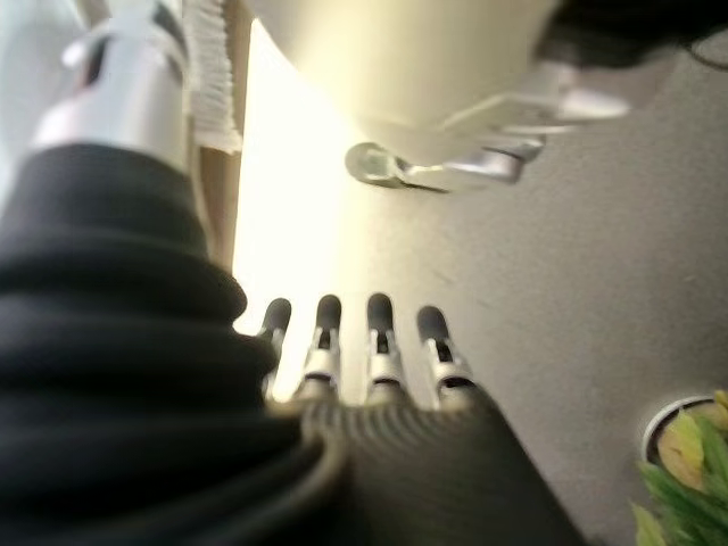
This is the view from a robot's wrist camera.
Operator: Calculate the distance from point [197, 80] to point [593, 461]. In mm, please.
Robot: 847
Operator: Depth of point [215, 115] from the viewer? In mm, please.
Robot: 395
Operator: Is it more than 900 millimetres from the camera to point [197, 80]?
Robot: No.
Operator: Estimate how far from the lens point [354, 179] is. In mm, please.
Robot: 559
Operator: In the actual world, point [354, 179] is how far from point [222, 160]? In mm, please.
Robot: 205
